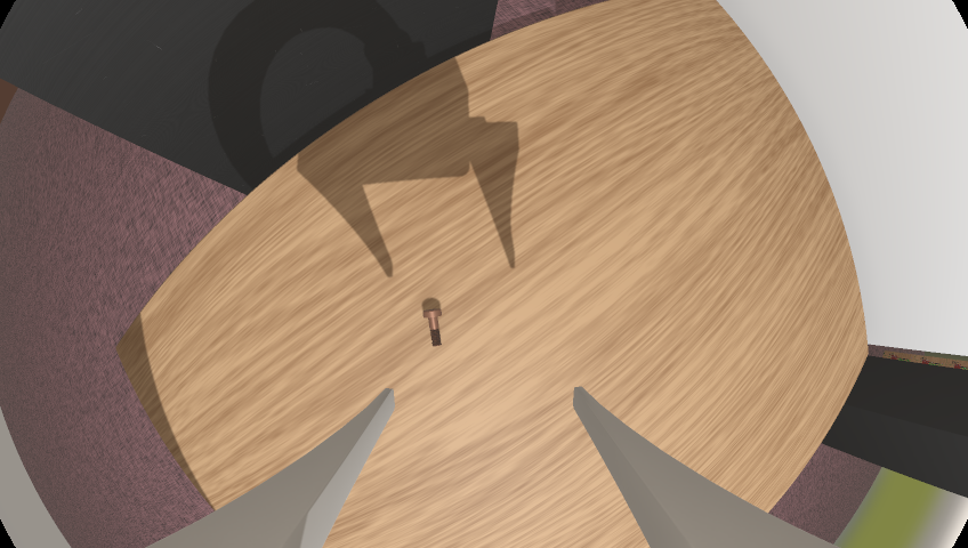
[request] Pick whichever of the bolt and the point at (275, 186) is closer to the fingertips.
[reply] The bolt.
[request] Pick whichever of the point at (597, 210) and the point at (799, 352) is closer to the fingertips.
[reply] The point at (597, 210).
